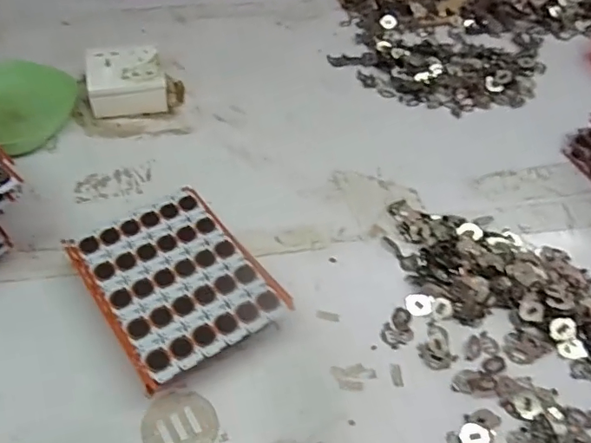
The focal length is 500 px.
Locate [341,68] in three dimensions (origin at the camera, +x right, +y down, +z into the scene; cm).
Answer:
(5.5, -19.8, 68.6)

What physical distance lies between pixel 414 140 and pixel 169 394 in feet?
1.30

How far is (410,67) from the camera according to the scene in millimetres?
680

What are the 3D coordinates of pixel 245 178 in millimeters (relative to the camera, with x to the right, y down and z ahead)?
(-55, -44, 523)

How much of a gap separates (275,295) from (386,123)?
0.31 meters

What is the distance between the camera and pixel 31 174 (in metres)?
0.50

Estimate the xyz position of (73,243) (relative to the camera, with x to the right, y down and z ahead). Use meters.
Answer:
(-0.181, 0.018, 0.384)

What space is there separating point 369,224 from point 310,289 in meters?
0.10

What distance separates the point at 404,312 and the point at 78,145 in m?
0.38

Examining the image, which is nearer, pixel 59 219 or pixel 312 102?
pixel 59 219

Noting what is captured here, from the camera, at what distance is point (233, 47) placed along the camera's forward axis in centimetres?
69.7

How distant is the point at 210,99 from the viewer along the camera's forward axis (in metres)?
0.61

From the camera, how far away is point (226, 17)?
2.443 feet

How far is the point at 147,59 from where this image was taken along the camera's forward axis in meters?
0.59

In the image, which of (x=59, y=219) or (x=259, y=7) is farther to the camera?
(x=259, y=7)

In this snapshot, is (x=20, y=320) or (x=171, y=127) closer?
(x=20, y=320)

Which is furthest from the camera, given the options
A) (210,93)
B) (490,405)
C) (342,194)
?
(210,93)

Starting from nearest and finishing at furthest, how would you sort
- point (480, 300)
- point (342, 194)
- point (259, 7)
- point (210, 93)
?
point (480, 300) → point (342, 194) → point (210, 93) → point (259, 7)

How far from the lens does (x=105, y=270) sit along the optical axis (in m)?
0.37

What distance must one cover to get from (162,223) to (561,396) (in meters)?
0.34

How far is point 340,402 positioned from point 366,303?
0.10m

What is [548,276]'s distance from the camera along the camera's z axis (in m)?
0.47

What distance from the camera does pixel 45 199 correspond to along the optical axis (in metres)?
0.48
